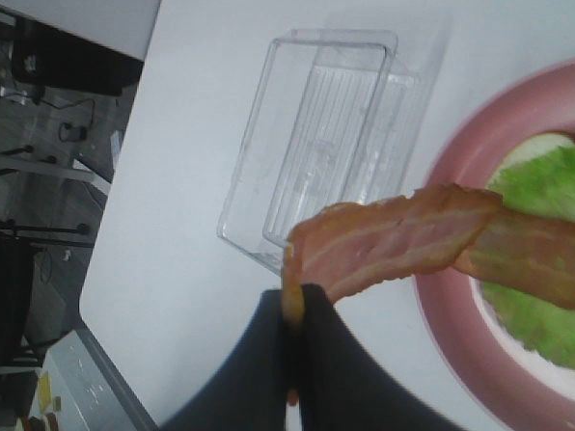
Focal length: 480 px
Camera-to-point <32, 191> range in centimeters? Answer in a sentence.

The scene depth at point <32, 191> is 309.1 cm.

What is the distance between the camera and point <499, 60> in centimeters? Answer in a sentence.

Point <499, 60> lies at roughly 32.7 cm from the camera.

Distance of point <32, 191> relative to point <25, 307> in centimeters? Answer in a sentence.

The straight-line distance between point <25, 307> and point <32, 191> is 145.0 cm.

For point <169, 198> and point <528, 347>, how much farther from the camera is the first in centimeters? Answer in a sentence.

Subtracting the depth of point <528, 347> from that of point <169, 198> gives 33.7 cm.

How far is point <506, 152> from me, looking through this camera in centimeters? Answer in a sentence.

The range from the camera to point <506, 152> is 30.2 cm.

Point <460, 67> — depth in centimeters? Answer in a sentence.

Point <460, 67> sits 34.5 cm from the camera.

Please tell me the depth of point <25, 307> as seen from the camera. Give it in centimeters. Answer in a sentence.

The scene depth at point <25, 307> is 188.3 cm.

